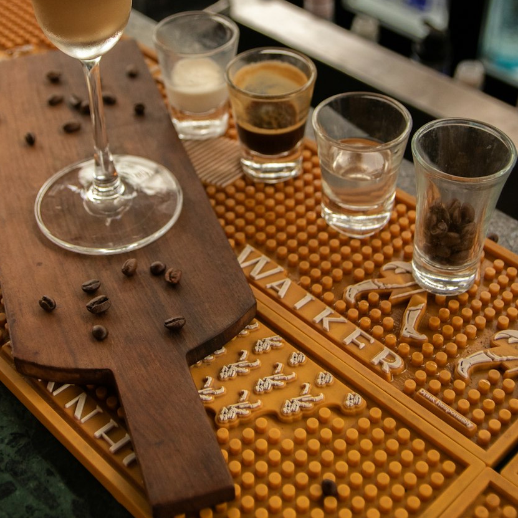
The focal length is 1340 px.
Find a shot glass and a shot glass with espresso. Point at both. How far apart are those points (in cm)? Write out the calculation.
Shot glass: pixel (359, 158), depth ≈ 60.2 cm
Shot glass with espresso: pixel (270, 110), depth ≈ 62.7 cm
Gap in the image plane ≈ 4.5 cm
Depth gap = 62.7 - 60.2 = 2.5 cm
Total distance = √(gap in the image plane² + depth gap²) = √(4.5² + 2.5²) = 5.1 cm
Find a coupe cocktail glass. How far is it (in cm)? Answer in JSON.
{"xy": [88, 16], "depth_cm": 55.7}
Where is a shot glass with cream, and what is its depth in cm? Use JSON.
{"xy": [197, 70], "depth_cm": 66.8}
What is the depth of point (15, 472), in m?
0.521
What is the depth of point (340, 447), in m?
0.516
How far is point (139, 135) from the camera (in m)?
0.654
